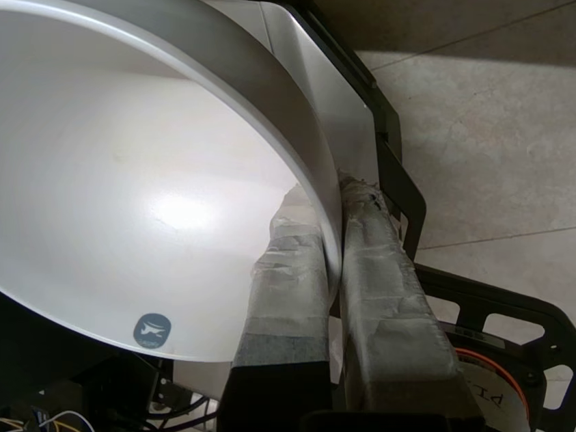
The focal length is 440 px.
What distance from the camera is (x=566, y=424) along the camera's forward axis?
29.2 centimetres

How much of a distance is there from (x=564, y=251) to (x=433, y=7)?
0.456m

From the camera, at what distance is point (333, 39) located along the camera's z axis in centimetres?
48.4

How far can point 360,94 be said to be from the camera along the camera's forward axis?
492 millimetres

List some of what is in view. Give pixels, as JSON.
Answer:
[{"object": "dish", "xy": [79, 165]}, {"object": "small grey sticker", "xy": [153, 330]}]

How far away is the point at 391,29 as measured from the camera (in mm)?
669

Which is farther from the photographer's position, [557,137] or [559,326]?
[557,137]

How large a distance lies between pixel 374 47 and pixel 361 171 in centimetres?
26.3

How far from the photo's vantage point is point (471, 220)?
772mm

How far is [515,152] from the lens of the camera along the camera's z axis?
2.275ft

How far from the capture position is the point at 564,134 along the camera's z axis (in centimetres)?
65.7

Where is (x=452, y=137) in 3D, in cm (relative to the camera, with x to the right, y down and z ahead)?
(27.1, -12.8, 71.9)

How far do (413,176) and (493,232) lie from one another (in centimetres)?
17.2

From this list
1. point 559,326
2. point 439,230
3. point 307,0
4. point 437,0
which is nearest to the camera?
point 559,326

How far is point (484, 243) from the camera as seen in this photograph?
2.565ft

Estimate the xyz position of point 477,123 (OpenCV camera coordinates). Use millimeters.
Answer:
(301, -147, 694)

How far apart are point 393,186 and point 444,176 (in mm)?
248

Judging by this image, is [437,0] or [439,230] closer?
[437,0]
